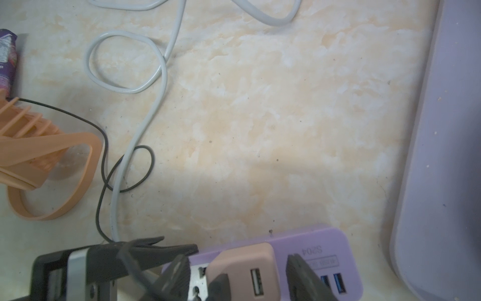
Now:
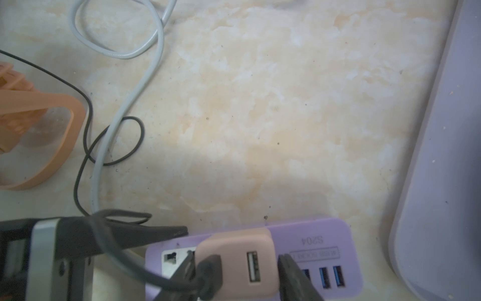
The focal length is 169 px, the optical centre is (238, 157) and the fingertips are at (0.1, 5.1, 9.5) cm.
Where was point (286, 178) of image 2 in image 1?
[287, 193]
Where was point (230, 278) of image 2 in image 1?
[239, 294]
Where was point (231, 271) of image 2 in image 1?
[239, 287]
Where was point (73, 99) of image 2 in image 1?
[91, 135]
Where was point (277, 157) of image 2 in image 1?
[277, 173]
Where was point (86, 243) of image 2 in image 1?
[113, 268]
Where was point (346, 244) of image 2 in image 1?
[344, 252]
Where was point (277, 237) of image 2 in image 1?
[279, 250]
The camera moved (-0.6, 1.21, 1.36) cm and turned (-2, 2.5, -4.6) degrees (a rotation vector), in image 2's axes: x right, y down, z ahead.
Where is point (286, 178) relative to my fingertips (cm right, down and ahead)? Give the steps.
Match in image 1: (287, 193)
Lens distortion: small, but non-square pixels can throw off triangulation
Estimated depth ~ 16.0 cm
Right of the camera = (x - centre x) * depth / focal length = (286 - 238) * 16.0 / 169 = 4.5 cm
Down from the camera = (y - centre y) * depth / focal length = (178 - 157) * 16.0 / 169 = 2.0 cm
Offset = (right, down, depth) - fingertips = (4.5, 2.0, 16.0) - (0.1, 5.1, 9.5) = (4.4, -3.1, 6.5) cm
If I closed now, would that point be between the fingertips? no
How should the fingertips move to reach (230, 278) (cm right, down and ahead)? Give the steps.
Match in image 1: (239, 294)
Lens distortion: small
Without the rotation = (239, 294) rotated by (2, -2.5, 4.6) degrees = (221, 284)
Shift in x = 221 - 230 = -9 px, too small to triangulate
Estimated depth ~ 8.0 cm
Right of the camera ~ -0.3 cm
Down from the camera ~ 5.4 cm
Offset = (right, down, depth) - fingertips = (-0.3, 5.4, 8.0) - (0.1, 5.1, 9.5) = (-0.4, 0.3, -1.5) cm
If I closed now, would that point be between the fingertips? yes
